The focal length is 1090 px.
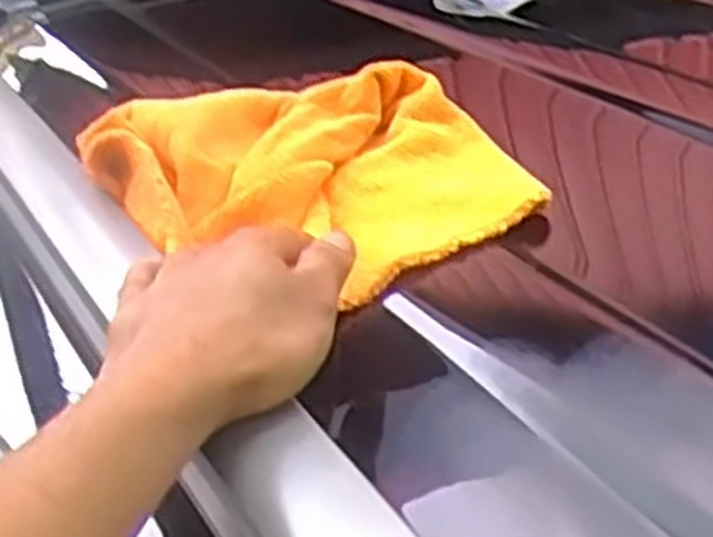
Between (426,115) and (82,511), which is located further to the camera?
(426,115)

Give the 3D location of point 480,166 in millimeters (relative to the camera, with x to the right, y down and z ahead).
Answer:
(70, -58, 619)

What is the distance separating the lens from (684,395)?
0.444 m

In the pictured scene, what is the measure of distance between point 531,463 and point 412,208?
20.1cm

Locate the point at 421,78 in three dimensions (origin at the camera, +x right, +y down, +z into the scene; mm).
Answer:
(40, -117, 677)

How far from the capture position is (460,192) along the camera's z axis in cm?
60.5

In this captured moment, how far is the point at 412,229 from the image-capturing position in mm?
583

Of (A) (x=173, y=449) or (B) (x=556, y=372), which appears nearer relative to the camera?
(A) (x=173, y=449)

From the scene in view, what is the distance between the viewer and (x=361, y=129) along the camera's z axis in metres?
0.651

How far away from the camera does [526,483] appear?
1.363 ft

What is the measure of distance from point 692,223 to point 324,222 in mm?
213

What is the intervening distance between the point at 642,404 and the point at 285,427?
0.148m

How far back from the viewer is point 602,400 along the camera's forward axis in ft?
1.482

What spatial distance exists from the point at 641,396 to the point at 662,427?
0.020 metres

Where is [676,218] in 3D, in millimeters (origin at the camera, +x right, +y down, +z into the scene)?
(181, -28, 612)

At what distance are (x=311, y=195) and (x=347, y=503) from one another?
24.0 cm

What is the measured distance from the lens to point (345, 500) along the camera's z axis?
38.4 cm

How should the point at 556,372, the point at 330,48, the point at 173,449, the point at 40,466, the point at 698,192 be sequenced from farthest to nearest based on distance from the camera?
the point at 330,48 > the point at 698,192 > the point at 556,372 > the point at 173,449 > the point at 40,466

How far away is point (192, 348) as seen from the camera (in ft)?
1.315

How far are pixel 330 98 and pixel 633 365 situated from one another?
0.294 metres

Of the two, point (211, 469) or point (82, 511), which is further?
point (211, 469)

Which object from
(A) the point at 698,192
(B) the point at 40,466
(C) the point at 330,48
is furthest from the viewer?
(C) the point at 330,48

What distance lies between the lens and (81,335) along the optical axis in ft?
2.033
